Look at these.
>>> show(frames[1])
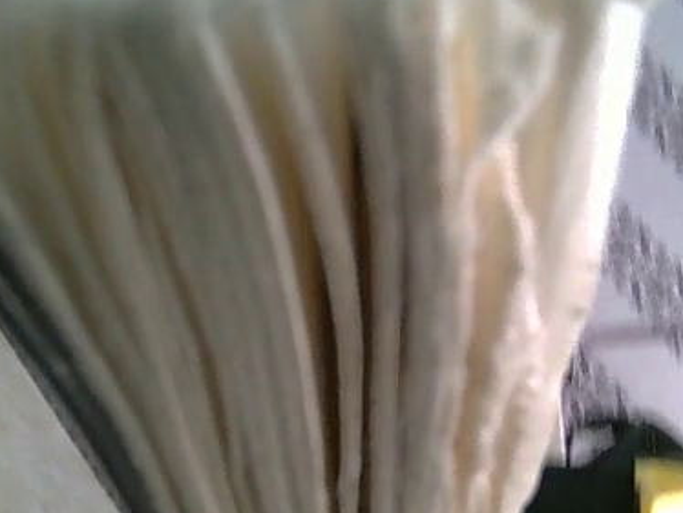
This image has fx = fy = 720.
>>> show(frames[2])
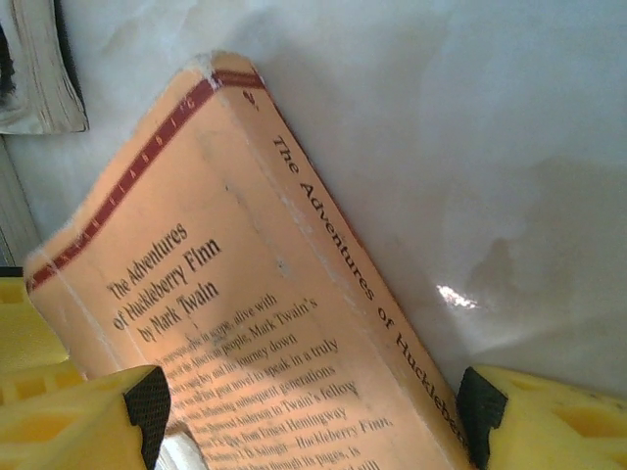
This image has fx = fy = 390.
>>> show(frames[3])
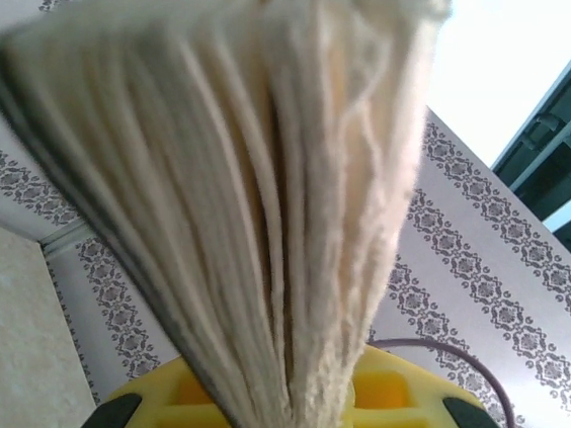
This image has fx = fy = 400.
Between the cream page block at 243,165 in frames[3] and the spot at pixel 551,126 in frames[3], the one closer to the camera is the cream page block at 243,165 in frames[3].
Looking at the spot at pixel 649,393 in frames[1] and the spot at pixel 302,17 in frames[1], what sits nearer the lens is the spot at pixel 302,17 in frames[1].
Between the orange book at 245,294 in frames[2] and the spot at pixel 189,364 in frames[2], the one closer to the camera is the orange book at 245,294 in frames[2].
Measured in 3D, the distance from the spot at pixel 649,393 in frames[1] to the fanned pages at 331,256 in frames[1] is 79 centimeters.
